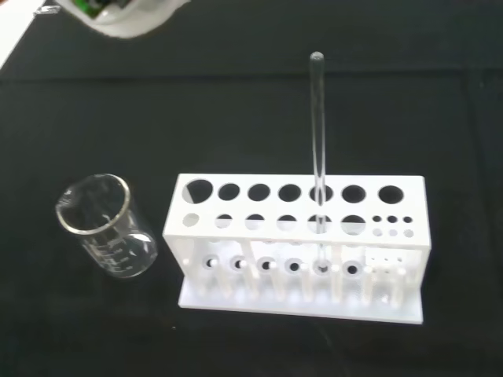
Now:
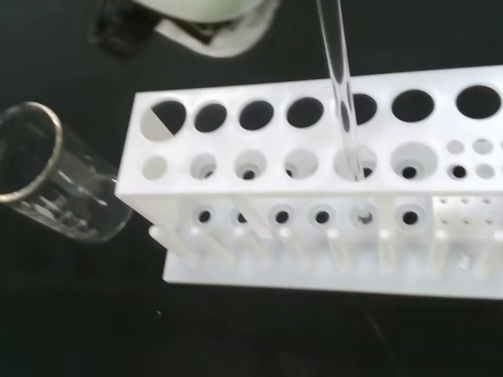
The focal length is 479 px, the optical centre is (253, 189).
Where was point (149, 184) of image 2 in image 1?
[187, 229]
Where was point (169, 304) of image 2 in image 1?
[181, 323]
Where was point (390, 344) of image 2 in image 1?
[336, 351]
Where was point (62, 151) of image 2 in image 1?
[127, 208]
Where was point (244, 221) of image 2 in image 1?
[239, 267]
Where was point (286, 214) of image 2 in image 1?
[269, 264]
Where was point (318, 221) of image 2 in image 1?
[291, 269]
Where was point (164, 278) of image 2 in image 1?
[179, 303]
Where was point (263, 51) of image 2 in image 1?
[257, 154]
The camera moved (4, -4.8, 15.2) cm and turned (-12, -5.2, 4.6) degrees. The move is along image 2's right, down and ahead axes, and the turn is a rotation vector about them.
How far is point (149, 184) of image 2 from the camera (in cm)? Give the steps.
In image 1: (187, 229)
Lens distortion: small
With the camera's turn undone = (187, 229) rotated by (12, 5.2, -4.6) degrees = (230, 132)
Shift in x = 230 − 149 = 81 px
Pixels from centre = 230 − 253 = -23 px
Depth = (focal length × move right − pixels from centre × move ahead) / shift = (479 × 4 − (-23) × 15.2) / 81 = (1916 − (-349.6)) / 81 = 2265.6 / 81 = 28.0 cm
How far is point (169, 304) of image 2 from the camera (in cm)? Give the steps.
In image 1: (181, 323)
Lens distortion: small
With the camera's turn undone = (181, 323) rotated by (12, 5.2, -4.6) degrees = (233, 222)
Shift in y = 222 − 304 = -82 px
Pixels from centre = 222 − 189 = 33 px
Depth = (focal length × move down − pixels from centre × move ahead) / shift = (479 × (-4.8) − 33 × 15.2) / (-82) = (-2299.2 − 501.6) / (-82) = -2800.8 / (-82) = 34.2 cm
